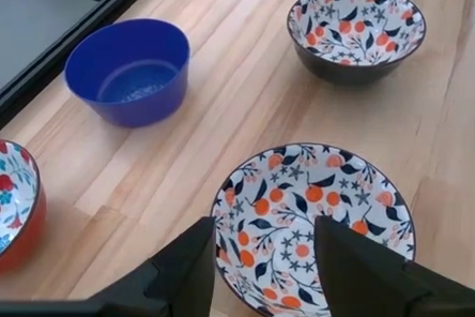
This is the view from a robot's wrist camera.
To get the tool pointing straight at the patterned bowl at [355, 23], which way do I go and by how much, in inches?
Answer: Translate 4.4 inches right and 3.2 inches up.
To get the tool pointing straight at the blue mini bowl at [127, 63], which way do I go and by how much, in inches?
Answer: Translate 5.1 inches left and 1.6 inches up.
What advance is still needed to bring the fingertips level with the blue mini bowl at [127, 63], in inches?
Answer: That'd be 11.7 inches.
